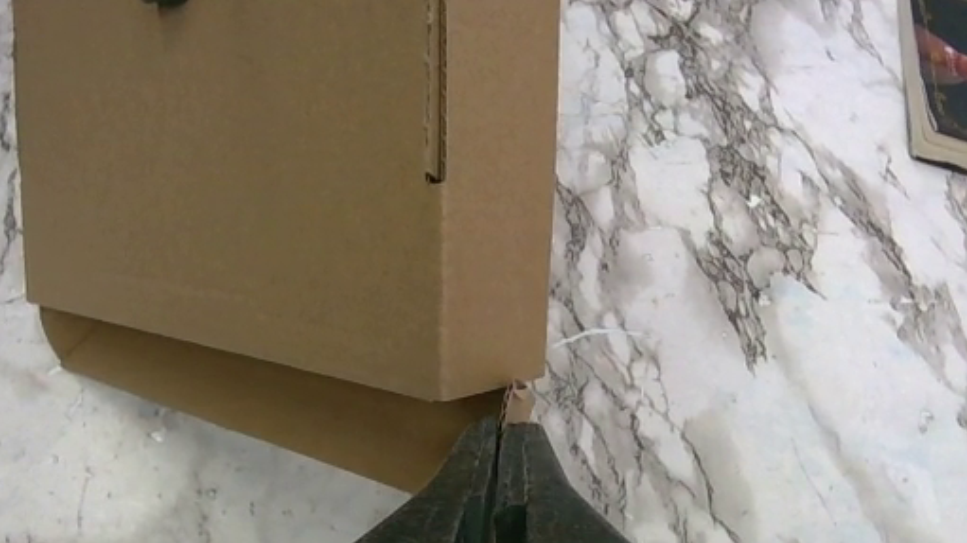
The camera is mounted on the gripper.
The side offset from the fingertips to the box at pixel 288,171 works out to 0.047 metres to the left.
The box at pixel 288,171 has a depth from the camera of 0.163 metres.
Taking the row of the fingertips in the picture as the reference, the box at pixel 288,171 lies above it.
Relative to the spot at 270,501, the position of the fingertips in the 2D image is higher.
